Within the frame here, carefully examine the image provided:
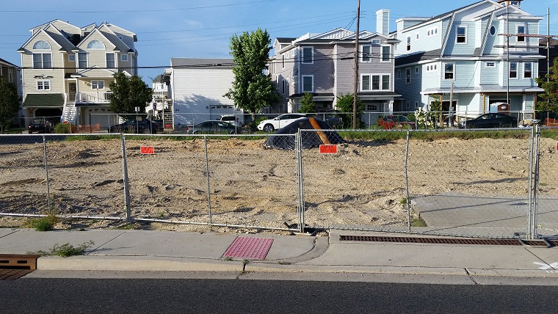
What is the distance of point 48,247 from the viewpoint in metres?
9.08

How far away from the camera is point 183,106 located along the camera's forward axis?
2186 inches

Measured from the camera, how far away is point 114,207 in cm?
1254

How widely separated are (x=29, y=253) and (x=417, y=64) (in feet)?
166

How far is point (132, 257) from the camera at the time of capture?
8460mm

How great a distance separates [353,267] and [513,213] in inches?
197

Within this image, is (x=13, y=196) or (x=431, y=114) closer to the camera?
(x=13, y=196)

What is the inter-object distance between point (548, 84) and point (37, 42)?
5020 centimetres

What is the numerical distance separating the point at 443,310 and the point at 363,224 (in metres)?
4.36

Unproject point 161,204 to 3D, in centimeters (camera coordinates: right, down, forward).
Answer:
(-283, 114, 1292)

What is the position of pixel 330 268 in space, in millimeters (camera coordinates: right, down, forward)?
(761, 1665, 8146)

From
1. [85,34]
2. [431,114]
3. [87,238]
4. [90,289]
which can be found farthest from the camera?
[85,34]

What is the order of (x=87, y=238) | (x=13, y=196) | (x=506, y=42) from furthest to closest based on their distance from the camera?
(x=506, y=42) → (x=13, y=196) → (x=87, y=238)

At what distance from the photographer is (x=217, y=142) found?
98.0ft

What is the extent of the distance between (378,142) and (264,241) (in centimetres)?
1940

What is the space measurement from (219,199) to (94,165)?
9.31 metres

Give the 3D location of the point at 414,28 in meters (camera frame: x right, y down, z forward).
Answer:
(14.09, -13.43, 56.62)

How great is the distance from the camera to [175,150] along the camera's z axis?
26193 millimetres

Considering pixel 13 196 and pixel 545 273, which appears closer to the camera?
pixel 545 273

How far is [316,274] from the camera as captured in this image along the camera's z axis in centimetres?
798

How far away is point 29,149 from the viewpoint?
91.1 feet

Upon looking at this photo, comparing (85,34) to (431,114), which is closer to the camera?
(431,114)

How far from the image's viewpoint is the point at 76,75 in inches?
2231
